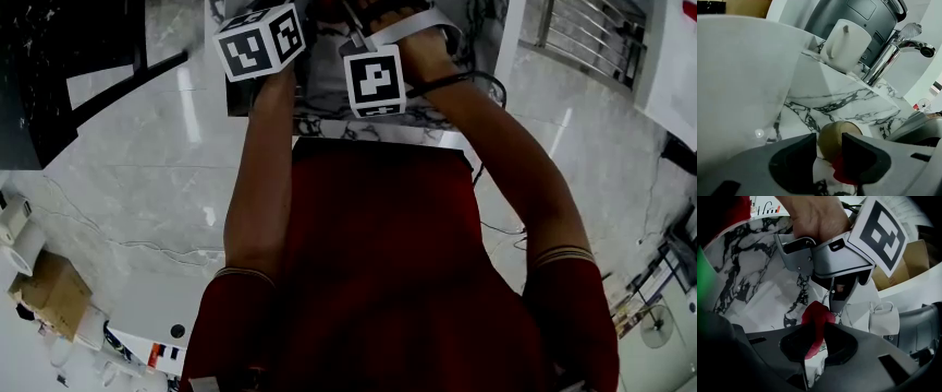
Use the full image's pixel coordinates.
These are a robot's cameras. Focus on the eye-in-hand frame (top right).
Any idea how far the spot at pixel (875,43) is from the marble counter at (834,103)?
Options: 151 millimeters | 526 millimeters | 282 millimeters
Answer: 526 millimeters
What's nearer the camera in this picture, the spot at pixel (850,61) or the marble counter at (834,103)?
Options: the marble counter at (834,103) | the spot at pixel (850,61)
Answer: the spot at pixel (850,61)
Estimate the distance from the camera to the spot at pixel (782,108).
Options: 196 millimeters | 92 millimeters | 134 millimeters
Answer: 196 millimeters
